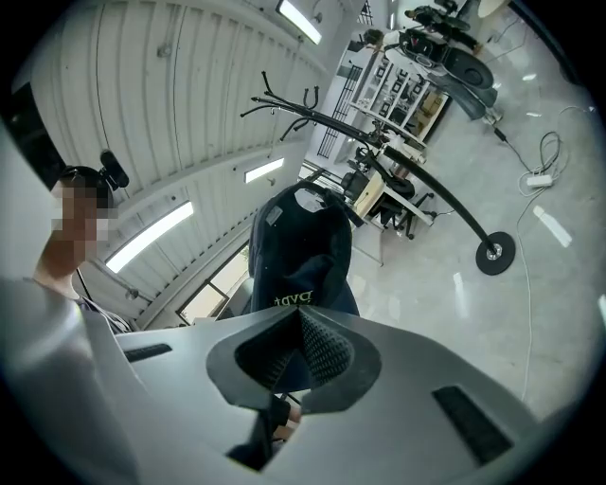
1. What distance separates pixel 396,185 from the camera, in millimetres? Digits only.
1347
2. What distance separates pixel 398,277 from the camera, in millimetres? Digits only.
1441
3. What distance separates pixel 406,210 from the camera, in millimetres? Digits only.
1606
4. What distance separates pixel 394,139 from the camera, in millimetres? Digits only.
2383
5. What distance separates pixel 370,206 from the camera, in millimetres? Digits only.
1505
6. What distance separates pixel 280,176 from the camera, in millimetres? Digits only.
3989
